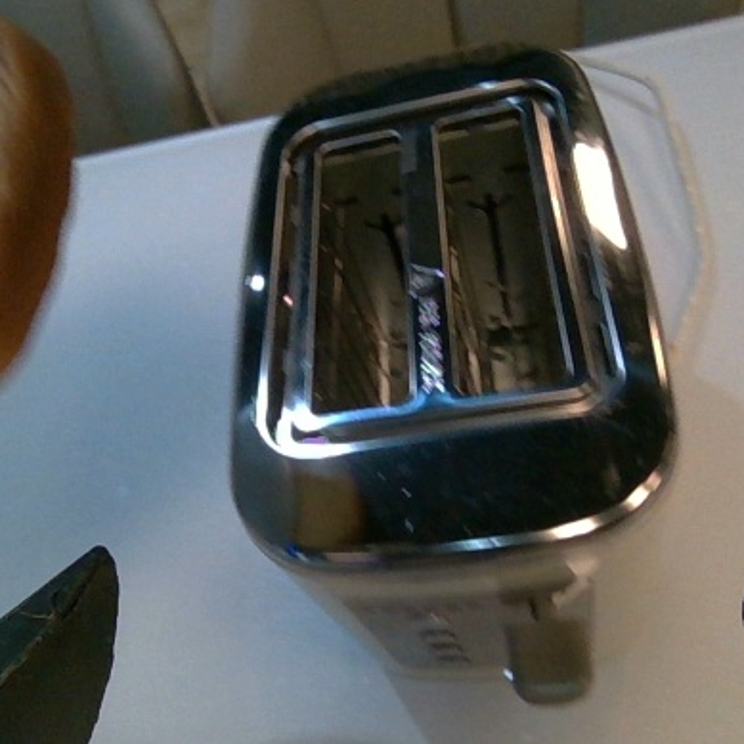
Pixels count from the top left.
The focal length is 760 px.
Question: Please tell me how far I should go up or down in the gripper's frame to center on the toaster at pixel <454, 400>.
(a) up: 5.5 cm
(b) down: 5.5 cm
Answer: b

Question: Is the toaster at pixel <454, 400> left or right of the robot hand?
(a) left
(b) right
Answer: b

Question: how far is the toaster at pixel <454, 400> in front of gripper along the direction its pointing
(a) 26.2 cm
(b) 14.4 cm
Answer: b

